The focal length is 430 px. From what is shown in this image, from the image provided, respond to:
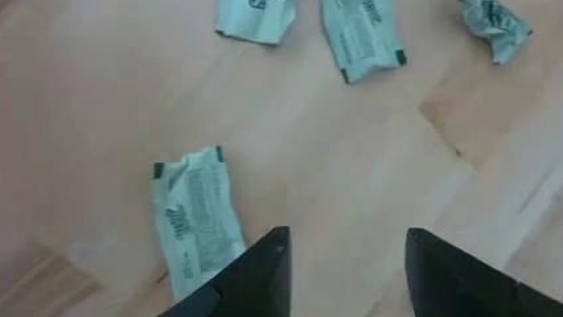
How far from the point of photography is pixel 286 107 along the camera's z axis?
18.1 centimetres

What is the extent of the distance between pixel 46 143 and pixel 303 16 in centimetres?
11.1

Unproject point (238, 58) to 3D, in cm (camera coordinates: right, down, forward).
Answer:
(-1.7, -4.0, 17.6)

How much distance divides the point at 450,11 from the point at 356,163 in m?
0.08

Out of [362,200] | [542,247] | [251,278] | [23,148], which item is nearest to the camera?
[251,278]

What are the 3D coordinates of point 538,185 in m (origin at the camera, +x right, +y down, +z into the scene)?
(0.132, 0.014, 0.209)

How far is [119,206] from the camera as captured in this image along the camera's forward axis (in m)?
0.17

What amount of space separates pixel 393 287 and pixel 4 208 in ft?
0.53

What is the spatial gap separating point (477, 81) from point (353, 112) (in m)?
0.07

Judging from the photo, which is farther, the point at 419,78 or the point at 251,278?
the point at 419,78

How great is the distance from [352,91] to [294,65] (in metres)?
0.03

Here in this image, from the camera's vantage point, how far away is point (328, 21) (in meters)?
0.18

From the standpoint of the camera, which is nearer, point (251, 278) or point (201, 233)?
point (251, 278)

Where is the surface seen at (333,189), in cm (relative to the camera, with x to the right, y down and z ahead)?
(2.3, 1.4, 18.6)

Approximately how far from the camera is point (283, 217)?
181 mm

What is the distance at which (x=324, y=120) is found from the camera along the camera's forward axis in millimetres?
184

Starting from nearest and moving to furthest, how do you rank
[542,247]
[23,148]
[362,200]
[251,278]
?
[251,278], [23,148], [362,200], [542,247]

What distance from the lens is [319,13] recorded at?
18.2cm

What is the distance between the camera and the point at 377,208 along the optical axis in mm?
190

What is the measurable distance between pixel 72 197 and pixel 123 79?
4.8 cm

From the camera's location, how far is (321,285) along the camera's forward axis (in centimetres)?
18.6

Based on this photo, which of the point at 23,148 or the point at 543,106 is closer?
the point at 23,148

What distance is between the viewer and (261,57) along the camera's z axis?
178 mm
